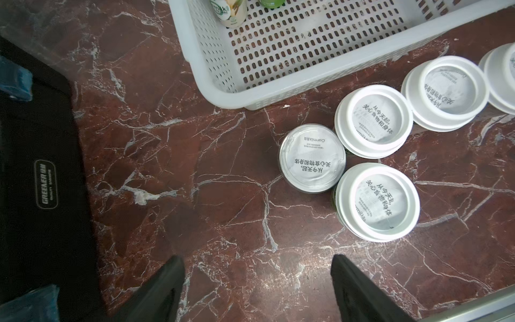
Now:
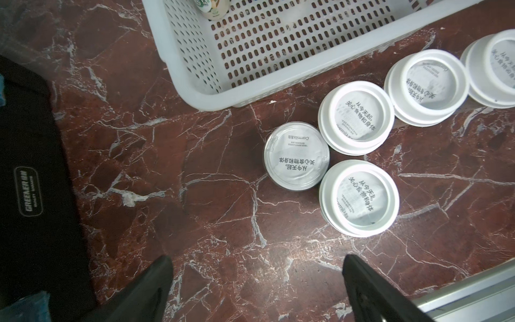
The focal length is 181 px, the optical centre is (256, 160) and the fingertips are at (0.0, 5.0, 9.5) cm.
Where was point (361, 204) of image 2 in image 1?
[379, 207]
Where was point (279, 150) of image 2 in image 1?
[295, 151]
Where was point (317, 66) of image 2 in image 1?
[332, 69]
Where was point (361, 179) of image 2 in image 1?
[378, 182]
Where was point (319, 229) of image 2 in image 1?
[332, 235]
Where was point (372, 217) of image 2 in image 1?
[391, 222]
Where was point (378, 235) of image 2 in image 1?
[394, 244]
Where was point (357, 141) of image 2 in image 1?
[376, 143]
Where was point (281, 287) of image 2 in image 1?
[292, 295]
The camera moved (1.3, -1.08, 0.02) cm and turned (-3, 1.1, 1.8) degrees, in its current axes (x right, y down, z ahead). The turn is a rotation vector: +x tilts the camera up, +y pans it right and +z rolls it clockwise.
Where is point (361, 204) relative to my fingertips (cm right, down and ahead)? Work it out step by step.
Same point in image 1: (379, 207)
Lens distortion: small
With the camera's turn undone = (379, 207) rotated by (3, -1.1, -1.8) degrees = (374, 193)
Parallax in x = 374 − 361 = 13 px
Pixels from centre = 374 − 256 = 118 px
Depth = (focal length × move right − pixels from centre × move ahead) ÷ parallax = (181 × 1.3 − 118 × 0.02) ÷ 13 = (235.3 − 2.36) ÷ 13 = 232.94 ÷ 13 = 17.9 cm
Right of the camera ≈ 10.4 cm
Down from the camera ≈ 4.1 cm
Offset = (right, down, depth) − fingertips = (10.4, 4.1, 17.9) − (0.0, 5.0, 9.5) = (10.4, -0.9, 8.4) cm
Between the fingers? no
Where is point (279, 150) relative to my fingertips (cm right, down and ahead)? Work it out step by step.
Same point in image 1: (295, 151)
Lens distortion: small
With the camera's turn undone = (295, 151) rotated by (3, -1.1, -1.8) degrees = (291, 140)
Parallax in x = 291 − 279 = 12 px
Pixels from centre = 291 − 256 = 35 px
Depth = (focal length × move right − pixels from centre × move ahead) ÷ parallax = (181 × 1.3 − 35 × 0.02) ÷ 12 = (235.3 − 0.7) ÷ 12 = 234.6 ÷ 12 = 19.6 cm
Right of the camera = (x − centre x) × depth ÷ focal length = (279 − 256) × 19.6 ÷ 181 = 2.5 cm
Down from the camera = (y − centre y) × depth ÷ focal length = (150 − 160) × 19.6 ÷ 181 = -1.1 cm
Offset = (right, down, depth) − fingertips = (2.5, -1.1, 19.6) − (0.0, 5.0, 9.5) = (2.5, -6.1, 10.1) cm
Between the fingers? no
